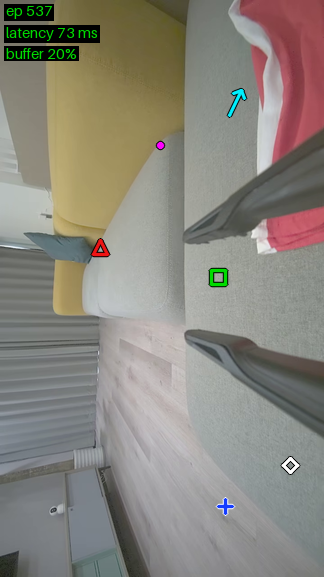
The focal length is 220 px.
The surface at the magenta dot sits 67.3cm from the camera.
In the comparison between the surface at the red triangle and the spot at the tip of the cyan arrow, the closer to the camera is the spot at the tip of the cyan arrow.
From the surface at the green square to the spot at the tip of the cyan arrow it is 25.6cm.
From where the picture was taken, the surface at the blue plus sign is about 80.5cm away.
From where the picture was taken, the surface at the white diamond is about 22.0cm away.
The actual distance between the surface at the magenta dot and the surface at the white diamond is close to 78.9cm.
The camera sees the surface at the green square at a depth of 32.7cm.
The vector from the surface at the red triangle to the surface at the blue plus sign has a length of 151.4cm.
